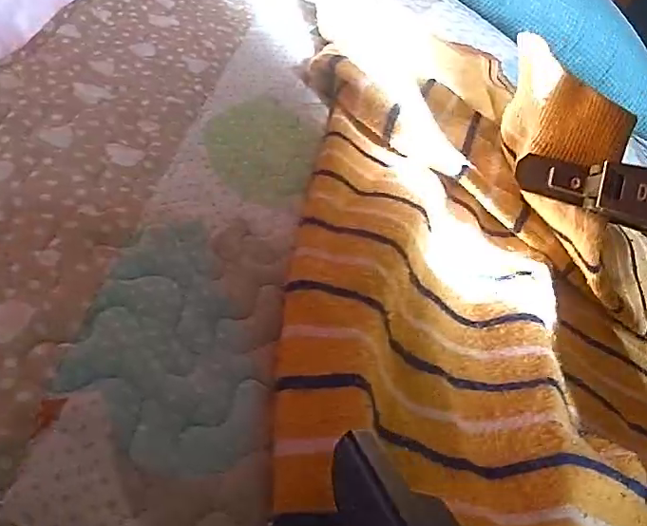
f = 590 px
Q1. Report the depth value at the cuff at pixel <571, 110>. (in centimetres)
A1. 24.8

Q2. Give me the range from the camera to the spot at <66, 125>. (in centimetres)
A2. 21.1

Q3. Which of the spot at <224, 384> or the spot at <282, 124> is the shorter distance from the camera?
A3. spot at <224, 384>

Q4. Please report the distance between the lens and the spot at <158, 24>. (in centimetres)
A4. 29.9

